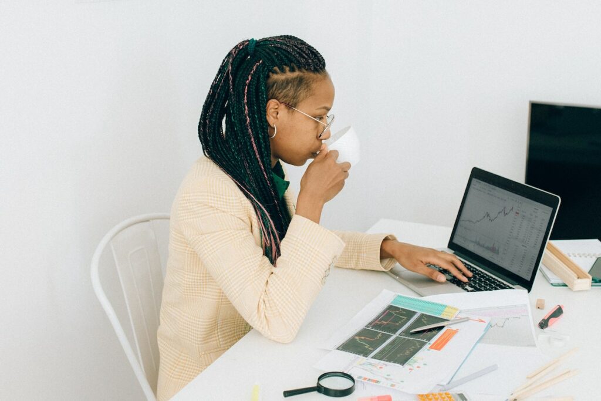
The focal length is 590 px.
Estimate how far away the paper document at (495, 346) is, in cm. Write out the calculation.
Edges: (422, 298), (530, 298)
Real size across the line of sight ≈ 20.5 cm
Apparent size = 530 - 422 = 108 px
Distance from the camera = focal length * real size / apparent size = 590 * 20.5 / 108 = 112.0 cm
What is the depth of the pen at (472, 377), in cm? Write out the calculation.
Edges: (440, 389), (498, 366)
Real size across the line of sight ≈ 10.4 cm
Apparent size = sqrt((498 - 440)^2 + (389 - 366)^2) = 62 px
Distance from the camera = focal length * real size / apparent size = 590 * 10.4 / 62 = 99.0 cm
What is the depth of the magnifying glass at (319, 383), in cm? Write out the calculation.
Edges: (284, 390), (354, 390)
Real size across the line of sight ≈ 11.7 cm
Apparent size = 354 - 284 = 70 px
Distance from the camera = focal length * real size / apparent size = 590 * 11.7 / 70 = 98.6 cm
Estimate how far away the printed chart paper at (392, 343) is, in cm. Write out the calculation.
Edges: (317, 367), (488, 323)
Real size across the line of sight ≈ 32.7 cm
Apparent size = sqrt((488 - 317)^2 + (367 - 323)^2) = 177 px
Distance from the camera = focal length * real size / apparent size = 590 * 32.7 / 177 = 109.0 cm
